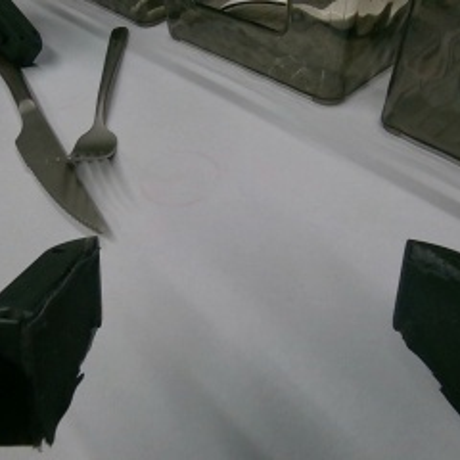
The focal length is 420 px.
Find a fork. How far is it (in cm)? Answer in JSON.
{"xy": [94, 148], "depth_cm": 22.5}
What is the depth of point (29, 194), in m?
0.208
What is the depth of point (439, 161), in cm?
19.3
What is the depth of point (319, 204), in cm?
18.3
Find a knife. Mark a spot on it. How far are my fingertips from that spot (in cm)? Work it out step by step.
Where the fingertips would meet: pixel (239, 254), depth ≈ 11.2 cm
Knife: pixel (41, 150), depth ≈ 22.8 cm
Forward = object depth - fingertip depth = 22.8 - 11.2 = 11.6 cm
Right of the fingertips ≈ -9.9 cm
Down from the fingertips ≈ -5.0 cm
Distance = √(forward² + right² + down²) = √(11.6² + (-9.9)² + (-5.0)²) = 16.0 cm
